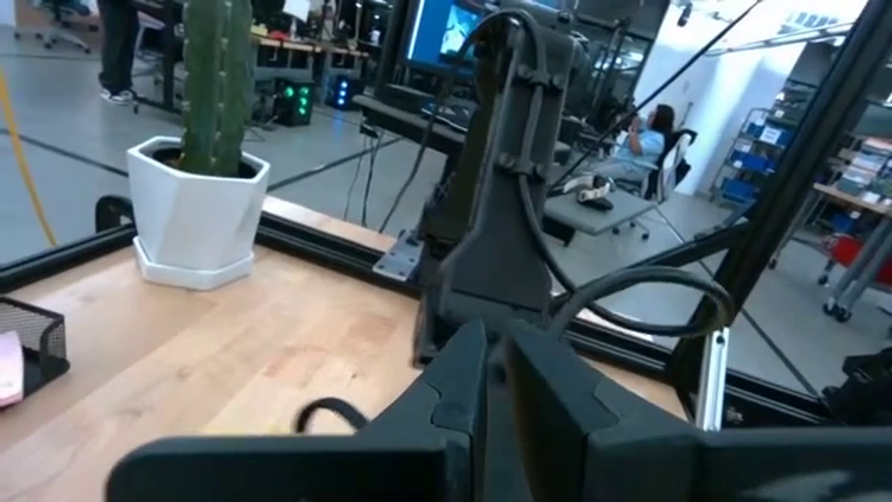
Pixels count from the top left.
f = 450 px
What is the lateral distance, with direction, from the gripper tips to the black organizer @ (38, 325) (millimetres)? Digits only. Count right as positive.
-337
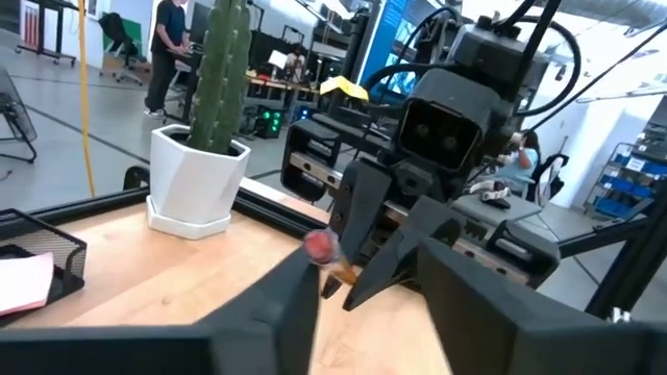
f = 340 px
What is the lateral distance, with direction, from the gripper tips to the black organizer @ (31, 239) (millimetres)? Digits only. Count right as positive.
-342
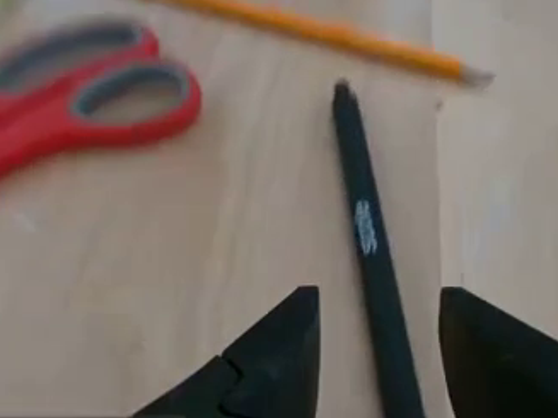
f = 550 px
What is the lateral distance, with direction, from the gripper tips to the scissors @ (28, 115) (millimetres)? Digits only. Use signs: + is right.
-110
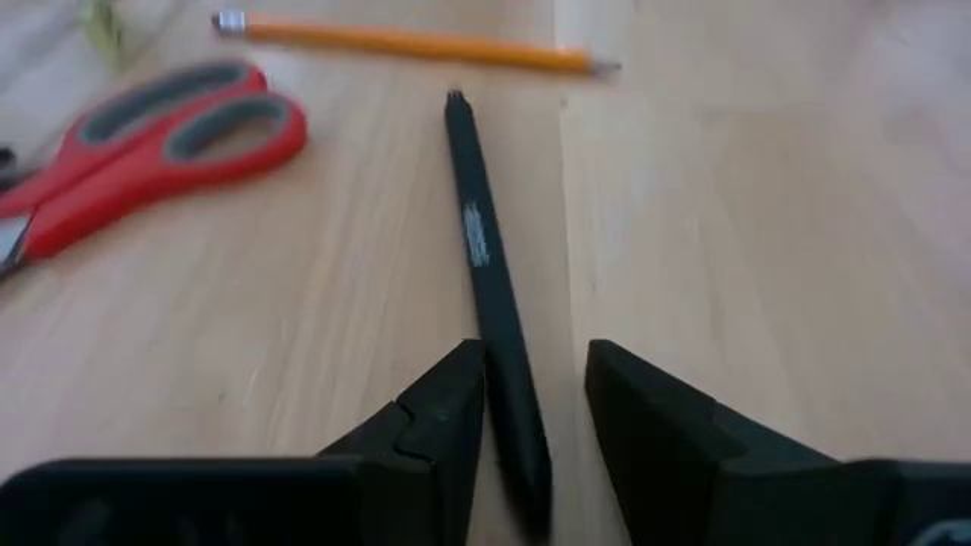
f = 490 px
What is the lateral distance, with direction, from the gripper tips to the orange pencil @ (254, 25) (millimetres)? Digits only. Use signs: + is right.
-95
